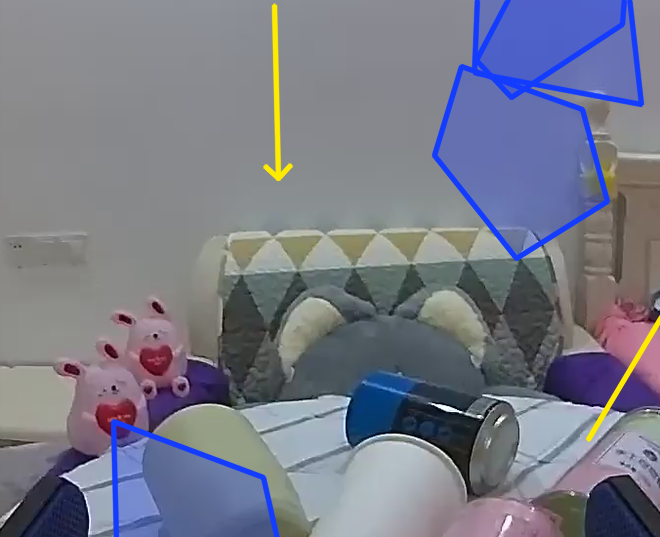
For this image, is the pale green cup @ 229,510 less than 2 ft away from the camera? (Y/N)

Y

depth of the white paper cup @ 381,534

~0.8 ft

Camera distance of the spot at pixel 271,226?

~4.3 ft

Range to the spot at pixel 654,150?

~4.0 ft

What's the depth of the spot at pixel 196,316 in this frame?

~3.8 ft

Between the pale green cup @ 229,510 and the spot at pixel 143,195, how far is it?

~3.8 ft

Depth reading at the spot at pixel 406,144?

~4.2 ft

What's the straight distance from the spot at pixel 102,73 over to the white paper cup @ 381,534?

~4.2 ft

